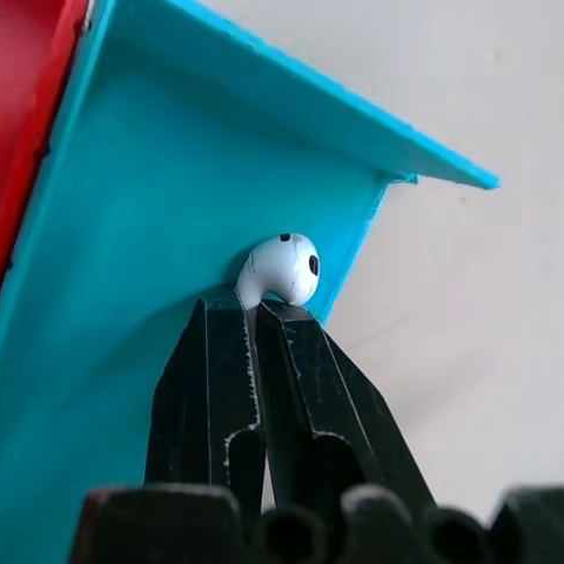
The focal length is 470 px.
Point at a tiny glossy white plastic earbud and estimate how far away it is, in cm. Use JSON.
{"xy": [282, 267], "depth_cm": 9.1}
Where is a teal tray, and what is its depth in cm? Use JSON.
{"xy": [201, 146], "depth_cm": 9.2}
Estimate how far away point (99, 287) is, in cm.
9.6
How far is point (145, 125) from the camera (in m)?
0.09
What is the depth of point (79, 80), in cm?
6.3
